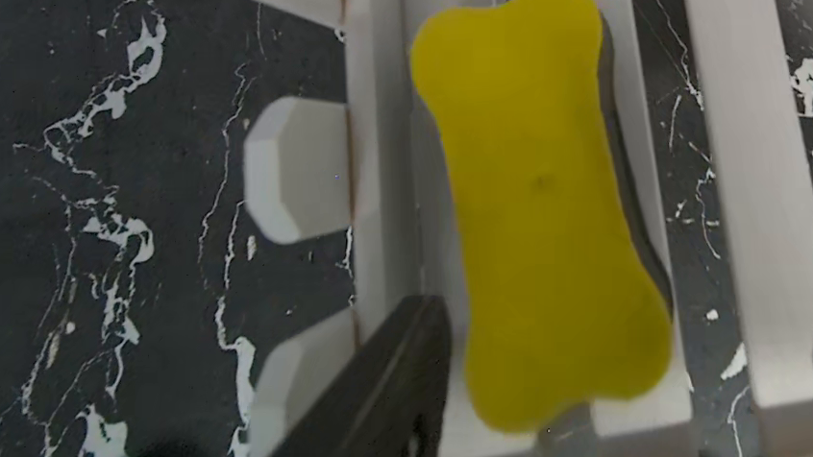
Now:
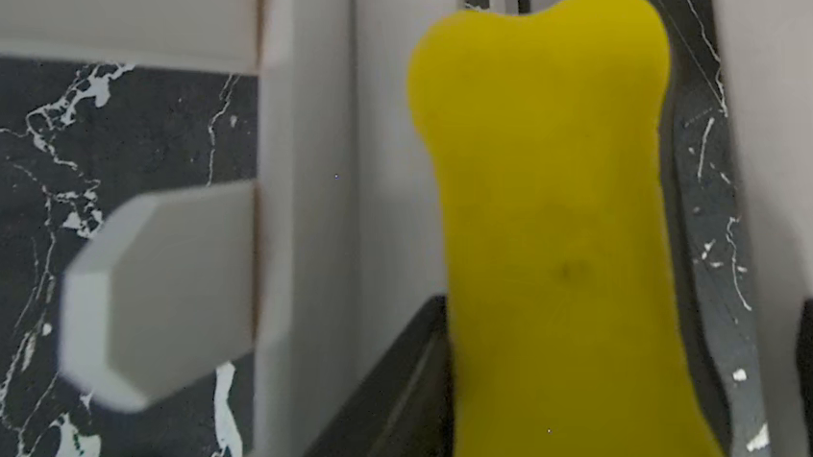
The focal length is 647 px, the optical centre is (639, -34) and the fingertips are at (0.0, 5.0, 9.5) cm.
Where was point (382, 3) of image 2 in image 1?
out of view
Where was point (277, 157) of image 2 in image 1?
[362, 88]
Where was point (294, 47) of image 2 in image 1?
[370, 5]
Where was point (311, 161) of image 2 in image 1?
[383, 97]
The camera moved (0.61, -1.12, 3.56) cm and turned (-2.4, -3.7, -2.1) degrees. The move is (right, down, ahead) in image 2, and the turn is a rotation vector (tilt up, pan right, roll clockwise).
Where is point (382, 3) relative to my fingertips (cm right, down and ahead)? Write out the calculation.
In image 1: out of view, so can't triangulate
Depth ≈ 11.2 cm
Right of the camera = (x − centre x) × depth ÷ focal length = (382 − 639) × 11.2 ÷ 647 = -4.4 cm
Down from the camera = (y − centre y) × depth ÷ focal length = (3 − (-34)) × 11.2 ÷ 647 = 0.6 cm
Offset = (right, down, depth) − fingertips = (-4.4, 0.6, 11.2) − (0.0, 5.0, 9.5) = (-4.4, -4.4, 1.7) cm
Is that point where the fingertips would close? no
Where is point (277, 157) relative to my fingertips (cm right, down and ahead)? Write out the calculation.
In image 1: (362, 88)
Lens distortion: small
Without the rotation = (362, 88) rotated by (2.4, 3.7, 2.1) degrees = (408, 48)
Shift in x = 408 − 277 = 131 px
Pixels from centre = 408 − 639 = -231 px
Depth = (focal length × move right − pixels from centre × move ahead) ÷ shift = (647 × 0.61 − (-231) × 3.56) ÷ 131 = (394.67 − (-822.36)) ÷ 131 = 1217.03 ÷ 131 = 9.3 cm
Right of the camera = (x − centre x) × depth ÷ focal length = (277 − 639) × 9.3 ÷ 647 = -5.2 cm
Down from the camera = (y − centre y) × depth ÷ focal length = (157 − (-34)) × 9.3 ÷ 647 = 2.7 cm
Offset = (right, down, depth) − fingertips = (-5.2, 2.7, 9.3) − (0.0, 5.0, 9.5) = (-5.2, -2.3, -0.2) cm
Is that point where the fingertips would close? no
